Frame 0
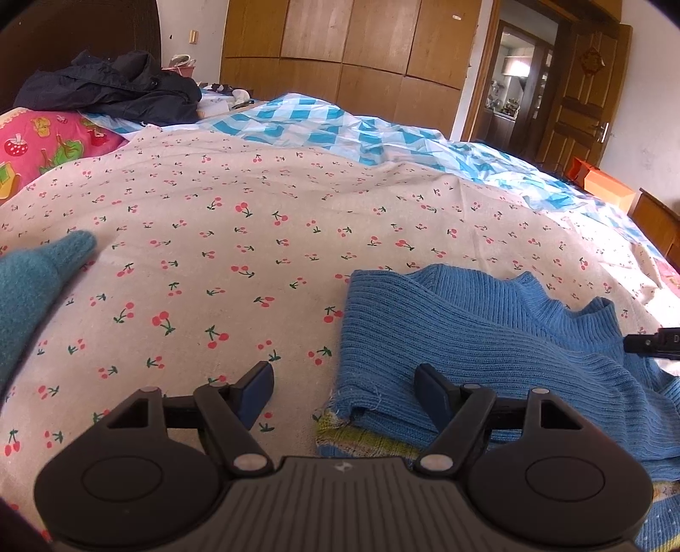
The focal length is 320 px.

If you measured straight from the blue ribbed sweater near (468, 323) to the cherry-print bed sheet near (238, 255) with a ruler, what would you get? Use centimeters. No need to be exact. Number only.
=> 18
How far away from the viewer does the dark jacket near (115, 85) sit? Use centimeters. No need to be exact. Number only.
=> 40
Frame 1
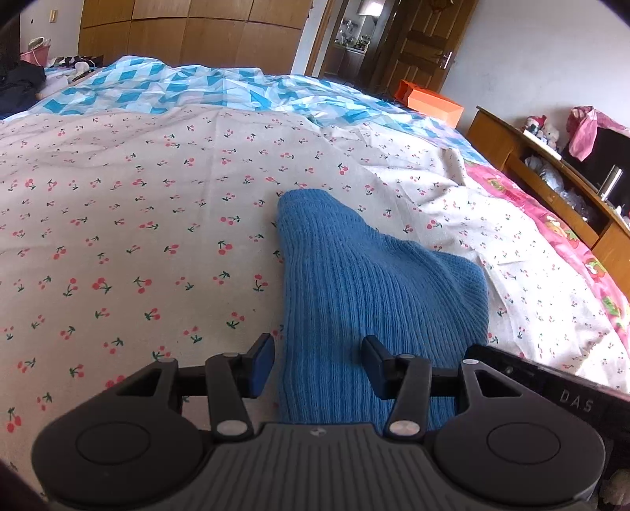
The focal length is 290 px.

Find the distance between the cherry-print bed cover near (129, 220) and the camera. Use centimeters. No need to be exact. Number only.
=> 23
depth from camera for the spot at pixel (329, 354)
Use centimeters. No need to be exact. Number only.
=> 16
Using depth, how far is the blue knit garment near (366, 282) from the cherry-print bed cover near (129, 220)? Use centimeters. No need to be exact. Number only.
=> 22
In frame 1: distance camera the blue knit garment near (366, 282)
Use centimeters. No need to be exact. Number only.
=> 19
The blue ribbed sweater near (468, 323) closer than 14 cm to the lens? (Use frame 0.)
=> no
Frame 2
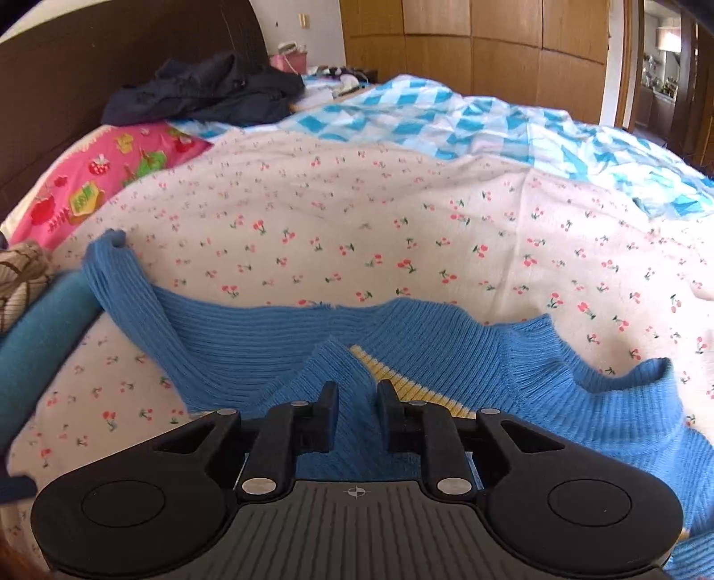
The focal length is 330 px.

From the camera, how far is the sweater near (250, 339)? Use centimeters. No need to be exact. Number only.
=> 22
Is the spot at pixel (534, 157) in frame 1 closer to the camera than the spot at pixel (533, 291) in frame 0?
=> no
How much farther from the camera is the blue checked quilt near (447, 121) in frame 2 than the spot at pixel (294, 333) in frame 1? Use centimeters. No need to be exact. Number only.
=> 43
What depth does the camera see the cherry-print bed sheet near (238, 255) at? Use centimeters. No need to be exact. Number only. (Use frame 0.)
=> 24
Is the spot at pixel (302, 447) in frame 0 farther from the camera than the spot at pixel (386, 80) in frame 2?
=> no
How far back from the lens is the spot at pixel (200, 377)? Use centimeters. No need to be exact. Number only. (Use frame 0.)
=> 15
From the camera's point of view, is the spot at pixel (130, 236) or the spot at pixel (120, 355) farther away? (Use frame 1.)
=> spot at pixel (130, 236)
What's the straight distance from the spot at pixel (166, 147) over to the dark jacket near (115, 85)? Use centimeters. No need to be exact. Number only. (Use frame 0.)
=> 25
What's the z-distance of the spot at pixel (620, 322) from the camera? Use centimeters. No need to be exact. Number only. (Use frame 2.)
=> 21
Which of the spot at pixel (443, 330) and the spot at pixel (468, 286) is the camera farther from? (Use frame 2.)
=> spot at pixel (468, 286)
